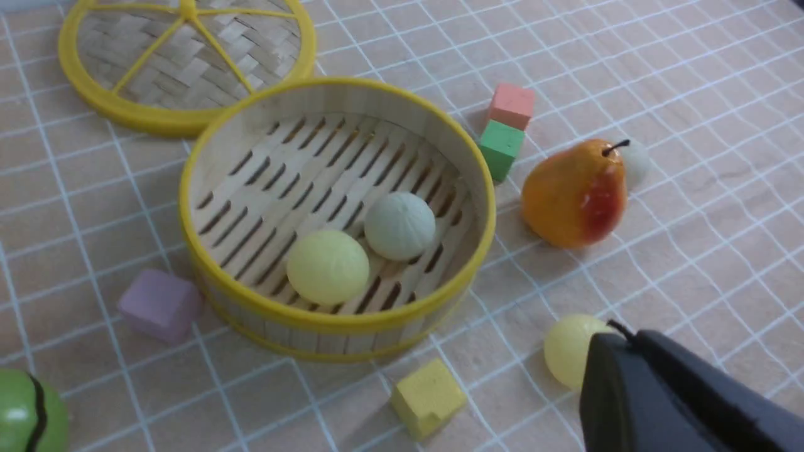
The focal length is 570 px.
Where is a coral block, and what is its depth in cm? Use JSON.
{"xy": [515, 99], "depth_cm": 51.5}
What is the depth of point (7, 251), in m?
0.405
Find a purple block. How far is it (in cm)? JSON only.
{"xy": [160, 302], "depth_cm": 36.2}
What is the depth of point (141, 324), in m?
0.365
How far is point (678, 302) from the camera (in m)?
0.468
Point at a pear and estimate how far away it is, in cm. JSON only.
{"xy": [573, 189], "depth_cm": 42.7}
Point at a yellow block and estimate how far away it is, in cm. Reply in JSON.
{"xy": [428, 397], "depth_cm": 35.8}
